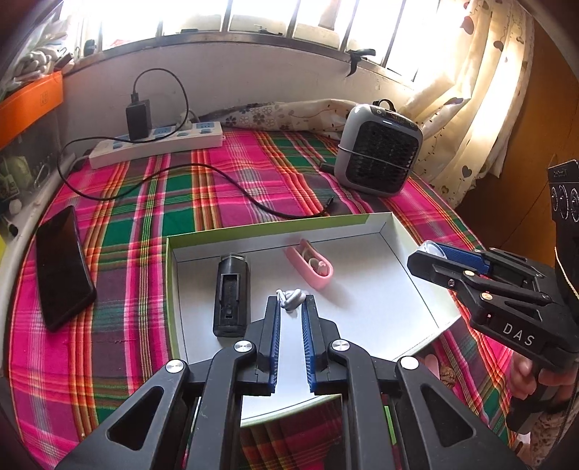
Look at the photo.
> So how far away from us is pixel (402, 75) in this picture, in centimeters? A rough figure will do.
45 cm.
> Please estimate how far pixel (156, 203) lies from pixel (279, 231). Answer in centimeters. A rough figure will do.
16 cm.
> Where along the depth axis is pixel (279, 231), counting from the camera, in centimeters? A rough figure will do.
20 cm.
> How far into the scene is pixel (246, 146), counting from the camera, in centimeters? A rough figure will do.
37 cm.
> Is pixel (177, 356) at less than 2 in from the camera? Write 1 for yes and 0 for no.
0
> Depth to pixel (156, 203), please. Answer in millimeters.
233 mm.
